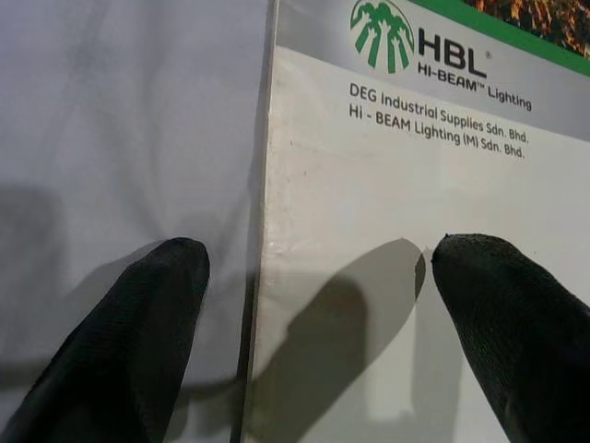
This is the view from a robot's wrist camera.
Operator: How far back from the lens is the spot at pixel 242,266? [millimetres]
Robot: About 104 millimetres from the camera.
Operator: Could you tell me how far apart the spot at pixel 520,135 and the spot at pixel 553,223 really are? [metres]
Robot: It's about 0.038 metres.
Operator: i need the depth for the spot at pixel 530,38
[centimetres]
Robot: 16.3 centimetres, roughly.
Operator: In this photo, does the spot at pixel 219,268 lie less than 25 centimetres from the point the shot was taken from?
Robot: yep
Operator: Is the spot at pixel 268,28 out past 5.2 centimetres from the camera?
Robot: yep
